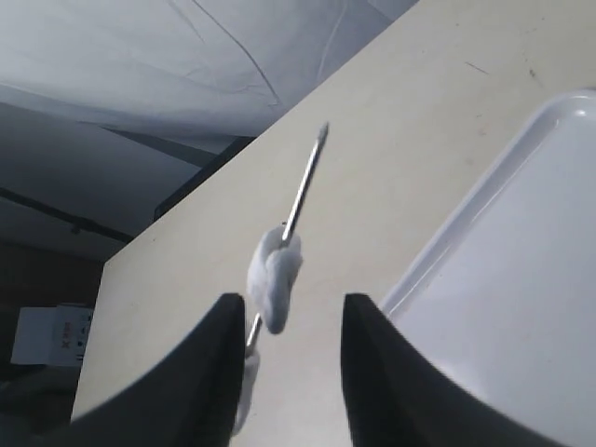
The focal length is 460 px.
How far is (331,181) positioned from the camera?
0.54 m

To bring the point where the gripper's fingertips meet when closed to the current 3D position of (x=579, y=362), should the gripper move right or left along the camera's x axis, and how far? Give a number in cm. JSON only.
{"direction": "right", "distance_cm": 17.2}

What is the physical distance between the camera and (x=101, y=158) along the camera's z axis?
1321mm

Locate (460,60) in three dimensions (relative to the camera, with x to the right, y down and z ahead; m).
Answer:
(0.159, -0.139, 0.446)

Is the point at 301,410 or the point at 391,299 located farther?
the point at 301,410

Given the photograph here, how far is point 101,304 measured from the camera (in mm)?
1030

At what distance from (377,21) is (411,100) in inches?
11.17

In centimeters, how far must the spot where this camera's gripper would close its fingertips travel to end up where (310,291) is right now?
38.4

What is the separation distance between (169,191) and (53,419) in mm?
950

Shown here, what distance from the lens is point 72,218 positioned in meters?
1.10

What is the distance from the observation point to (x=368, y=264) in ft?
1.46

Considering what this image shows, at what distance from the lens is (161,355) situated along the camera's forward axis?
717 mm

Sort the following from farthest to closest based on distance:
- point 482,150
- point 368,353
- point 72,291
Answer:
point 72,291 > point 482,150 > point 368,353

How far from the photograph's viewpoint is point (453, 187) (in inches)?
15.71

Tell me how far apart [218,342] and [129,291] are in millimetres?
904

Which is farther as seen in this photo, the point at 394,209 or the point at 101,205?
the point at 101,205

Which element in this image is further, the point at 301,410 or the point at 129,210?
the point at 129,210

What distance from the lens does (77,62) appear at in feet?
2.55

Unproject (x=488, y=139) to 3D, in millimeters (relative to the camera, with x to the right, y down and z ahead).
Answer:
(162, -54, 389)

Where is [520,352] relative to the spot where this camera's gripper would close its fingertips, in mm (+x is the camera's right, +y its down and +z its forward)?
(150, 67, 189)

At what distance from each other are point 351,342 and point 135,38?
0.74 m

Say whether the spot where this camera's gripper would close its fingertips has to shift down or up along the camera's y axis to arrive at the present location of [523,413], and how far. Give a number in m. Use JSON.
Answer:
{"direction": "down", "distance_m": 0.102}

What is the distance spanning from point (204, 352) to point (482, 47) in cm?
42.9

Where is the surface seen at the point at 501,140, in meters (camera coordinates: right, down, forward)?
(0.169, -0.052, 0.379)

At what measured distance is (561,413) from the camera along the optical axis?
27.9 centimetres

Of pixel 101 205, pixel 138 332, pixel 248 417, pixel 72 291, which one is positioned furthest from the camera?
pixel 72 291

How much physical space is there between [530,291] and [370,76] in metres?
0.32
